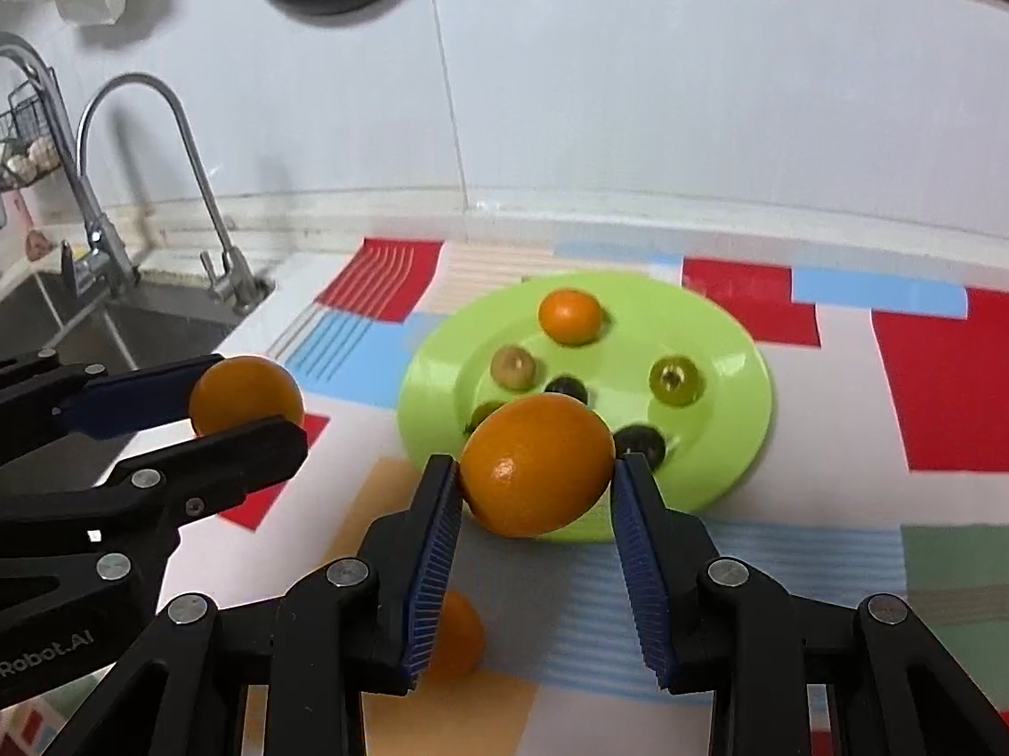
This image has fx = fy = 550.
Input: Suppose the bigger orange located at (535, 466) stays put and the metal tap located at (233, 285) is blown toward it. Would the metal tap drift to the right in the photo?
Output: yes
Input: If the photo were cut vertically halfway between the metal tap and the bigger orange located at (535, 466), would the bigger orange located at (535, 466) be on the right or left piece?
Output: right
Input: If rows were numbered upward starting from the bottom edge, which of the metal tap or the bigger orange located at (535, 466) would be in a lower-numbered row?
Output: the bigger orange
